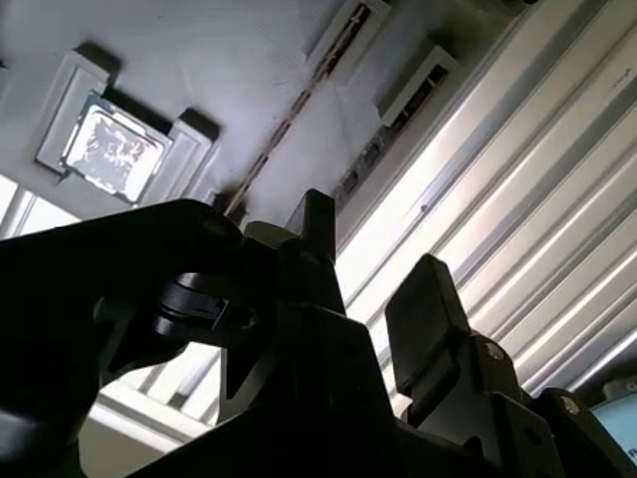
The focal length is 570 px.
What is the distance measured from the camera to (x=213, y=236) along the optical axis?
0.107 m

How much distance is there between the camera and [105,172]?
0.249 m

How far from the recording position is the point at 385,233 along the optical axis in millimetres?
277

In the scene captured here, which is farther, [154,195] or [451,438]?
[154,195]

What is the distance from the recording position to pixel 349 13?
212 millimetres

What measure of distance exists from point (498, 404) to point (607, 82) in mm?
200

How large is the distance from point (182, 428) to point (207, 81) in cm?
20.7

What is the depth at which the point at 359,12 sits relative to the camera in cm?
20.6

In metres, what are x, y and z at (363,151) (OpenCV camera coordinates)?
(0.020, -0.038, 0.253)

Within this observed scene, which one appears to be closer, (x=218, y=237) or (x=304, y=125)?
(x=218, y=237)

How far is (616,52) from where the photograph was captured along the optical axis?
236mm

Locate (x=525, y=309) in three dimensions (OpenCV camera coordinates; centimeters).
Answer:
(10.9, 3.7, 29.2)

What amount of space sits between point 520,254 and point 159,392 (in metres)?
0.215

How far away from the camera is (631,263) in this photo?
0.279 m

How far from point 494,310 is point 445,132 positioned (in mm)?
100

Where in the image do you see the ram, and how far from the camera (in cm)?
[385, 141], 24.7 cm

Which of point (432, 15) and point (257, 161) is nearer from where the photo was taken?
point (432, 15)

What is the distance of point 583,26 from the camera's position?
0.233m
